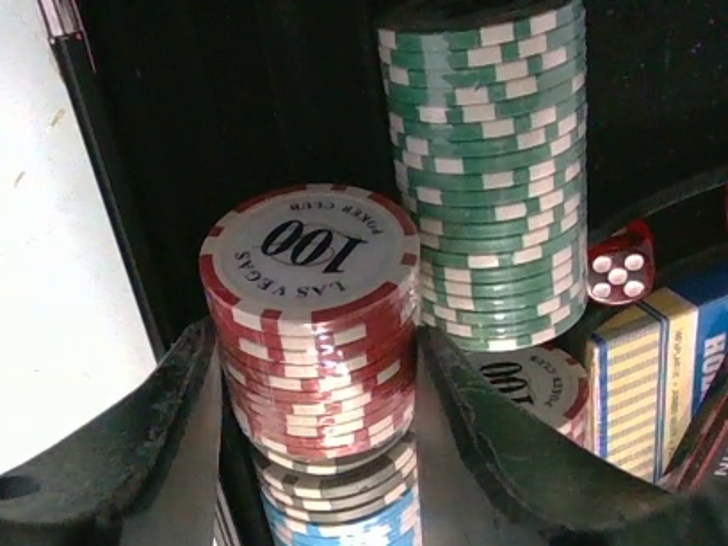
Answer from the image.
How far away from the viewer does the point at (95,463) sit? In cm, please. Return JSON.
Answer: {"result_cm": 8.0}
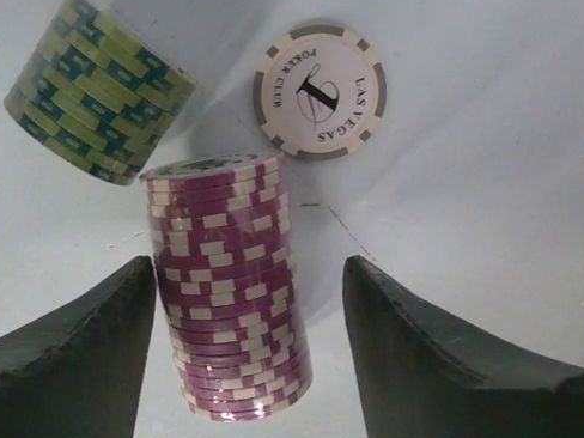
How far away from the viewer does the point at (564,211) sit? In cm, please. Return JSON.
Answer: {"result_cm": 17.0}
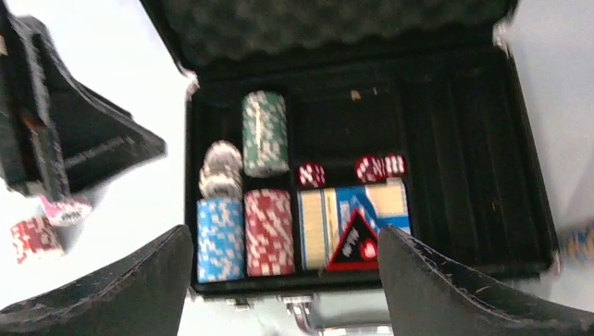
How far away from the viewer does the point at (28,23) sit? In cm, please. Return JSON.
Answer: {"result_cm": 18.6}
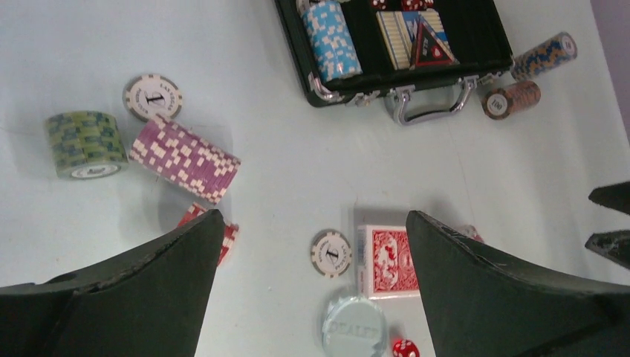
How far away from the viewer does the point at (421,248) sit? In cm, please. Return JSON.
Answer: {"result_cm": 12.8}
